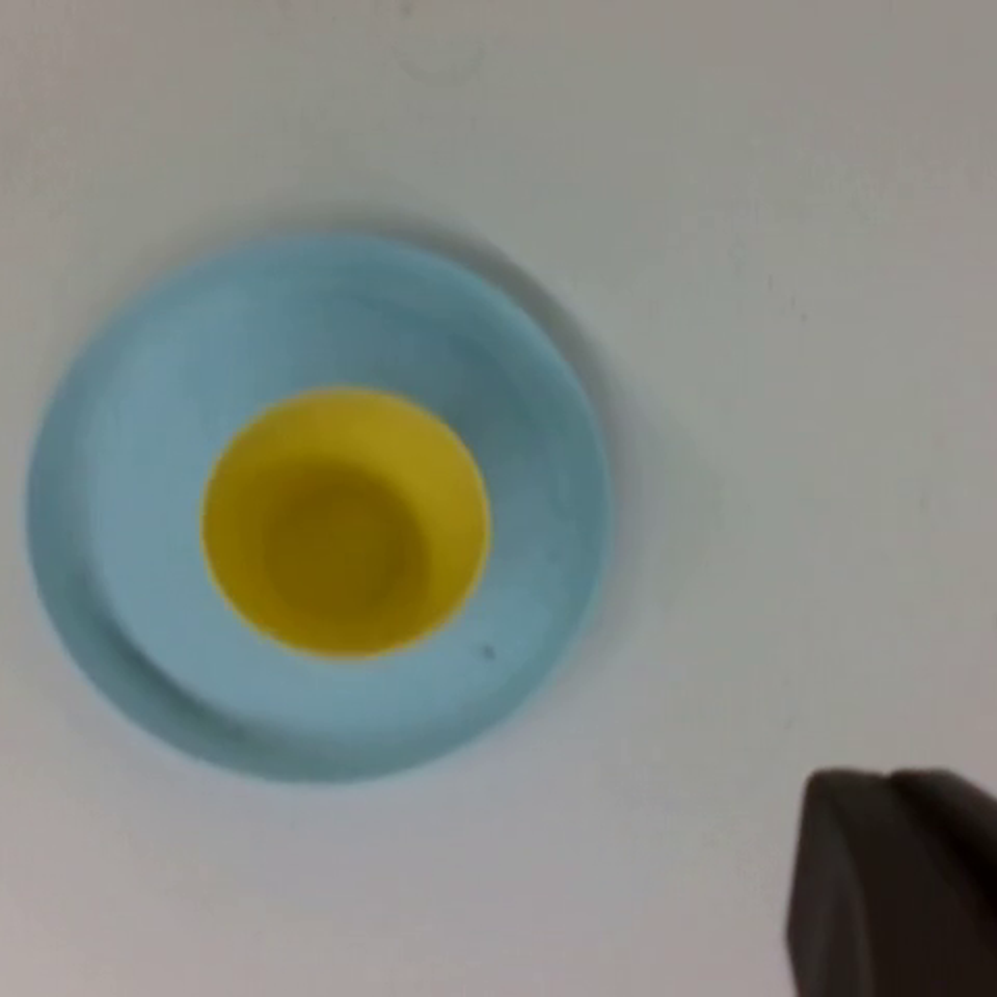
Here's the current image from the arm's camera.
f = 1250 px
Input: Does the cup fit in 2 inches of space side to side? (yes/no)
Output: No.
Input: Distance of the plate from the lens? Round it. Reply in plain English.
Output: The depth is 16 inches.
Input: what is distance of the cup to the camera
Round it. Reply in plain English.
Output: That's 16 inches.
